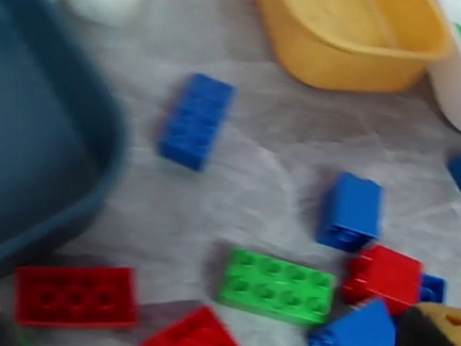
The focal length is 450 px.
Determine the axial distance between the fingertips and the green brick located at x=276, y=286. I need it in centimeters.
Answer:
11.0 cm
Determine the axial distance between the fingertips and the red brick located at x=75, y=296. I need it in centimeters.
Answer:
9.0 cm
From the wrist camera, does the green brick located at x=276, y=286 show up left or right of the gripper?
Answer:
right
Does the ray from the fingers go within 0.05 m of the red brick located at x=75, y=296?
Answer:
no
